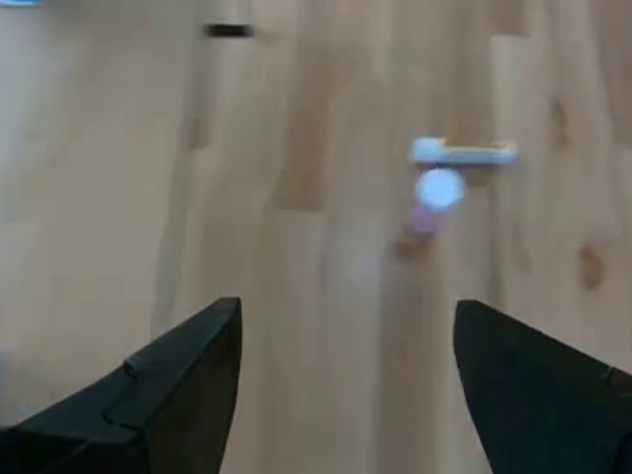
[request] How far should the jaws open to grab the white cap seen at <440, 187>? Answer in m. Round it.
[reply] 0.03m.
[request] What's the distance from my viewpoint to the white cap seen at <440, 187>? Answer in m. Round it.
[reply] 0.33m.
